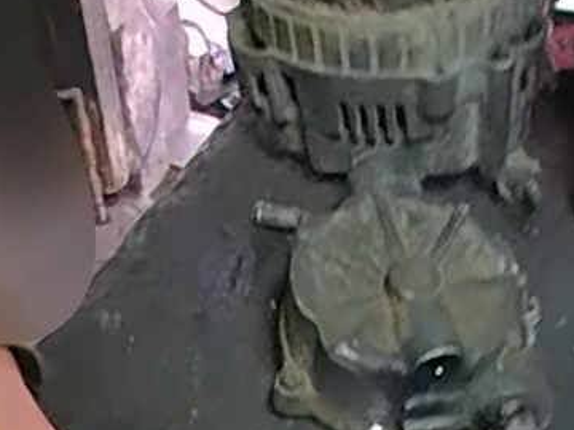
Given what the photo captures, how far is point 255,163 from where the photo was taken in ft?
1.491

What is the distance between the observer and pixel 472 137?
1.295 feet

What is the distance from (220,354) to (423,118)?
12.8 cm

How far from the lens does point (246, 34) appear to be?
1.315 feet

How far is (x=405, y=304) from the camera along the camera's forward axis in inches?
11.20

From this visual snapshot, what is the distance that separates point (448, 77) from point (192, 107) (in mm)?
1640

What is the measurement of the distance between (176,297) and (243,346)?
3.8cm

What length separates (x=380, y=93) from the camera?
1.228 ft

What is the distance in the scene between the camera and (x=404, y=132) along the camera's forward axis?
385 millimetres

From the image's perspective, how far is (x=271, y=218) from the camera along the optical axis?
15.89 inches

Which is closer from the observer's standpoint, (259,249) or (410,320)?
(410,320)

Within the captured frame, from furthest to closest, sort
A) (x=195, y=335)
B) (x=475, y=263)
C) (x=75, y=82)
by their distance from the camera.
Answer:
(x=75, y=82) → (x=195, y=335) → (x=475, y=263)

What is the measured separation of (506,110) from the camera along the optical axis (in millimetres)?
397

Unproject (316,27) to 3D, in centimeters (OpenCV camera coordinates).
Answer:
(1.2, -7.5, 36.3)

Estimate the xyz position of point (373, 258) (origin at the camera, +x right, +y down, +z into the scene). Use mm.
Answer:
(30, 15, 310)

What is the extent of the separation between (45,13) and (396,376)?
129.4 centimetres

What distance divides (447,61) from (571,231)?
97 millimetres

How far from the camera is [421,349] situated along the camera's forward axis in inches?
10.92

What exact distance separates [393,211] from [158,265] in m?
0.113

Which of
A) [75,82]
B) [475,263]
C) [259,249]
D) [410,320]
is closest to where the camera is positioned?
[410,320]

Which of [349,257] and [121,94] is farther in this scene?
[121,94]

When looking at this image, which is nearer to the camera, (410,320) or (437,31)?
(410,320)

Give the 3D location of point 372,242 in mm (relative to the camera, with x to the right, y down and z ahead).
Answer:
(30, 10, 315)
